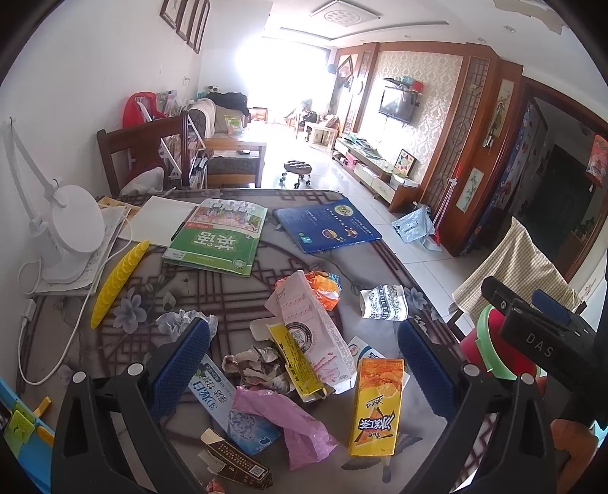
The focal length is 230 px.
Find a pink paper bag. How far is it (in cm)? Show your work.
Pixel: (312, 327)
Opposite edges: (298, 344), (334, 323)
Apparent span = sqrt((334 - 298)^2 + (344 - 323)^2) = 42 px
Actual span ≈ 5.3 cm
Depth = focal length * actual span / apparent span = 230 * 5.3 / 42 = 29.0 cm
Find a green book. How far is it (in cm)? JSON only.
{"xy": [220, 239], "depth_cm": 47.5}
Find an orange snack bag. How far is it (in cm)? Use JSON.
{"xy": [323, 287], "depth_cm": 37.4}
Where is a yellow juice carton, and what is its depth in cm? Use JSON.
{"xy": [376, 407], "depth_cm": 22.8}
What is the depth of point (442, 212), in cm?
203.5
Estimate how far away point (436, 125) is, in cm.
212.4
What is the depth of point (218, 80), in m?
2.550
